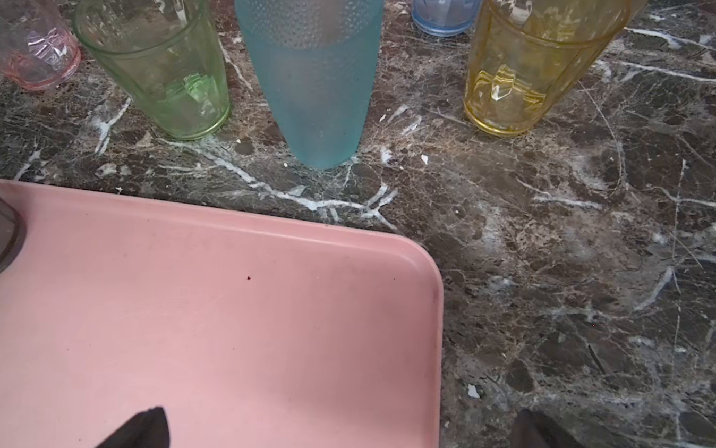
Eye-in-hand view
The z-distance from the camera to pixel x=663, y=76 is 32.3 cm.
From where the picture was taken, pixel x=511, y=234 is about 26.2 cm away.
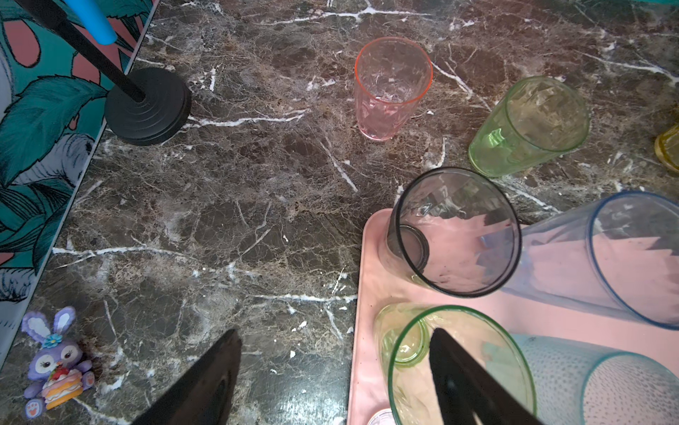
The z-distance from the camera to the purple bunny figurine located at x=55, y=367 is 23.9 cm.
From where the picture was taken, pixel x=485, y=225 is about 17.9 cm away.
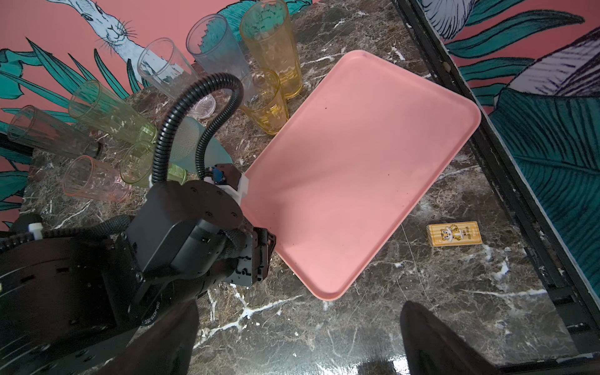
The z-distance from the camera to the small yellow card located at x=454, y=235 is 29.4 cm.
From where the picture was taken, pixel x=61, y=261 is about 14.2 cm away.
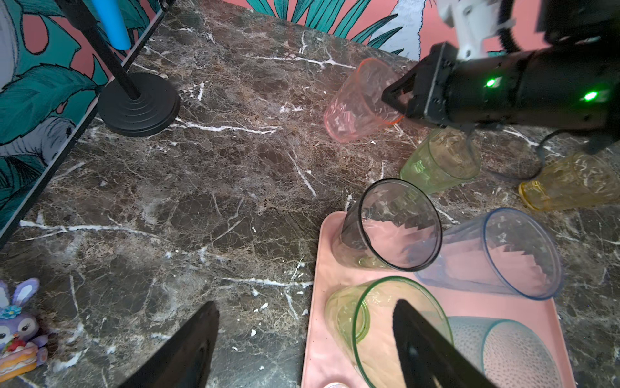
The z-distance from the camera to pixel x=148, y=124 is 33.9 cm.
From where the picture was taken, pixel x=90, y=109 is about 39.9 cm away.
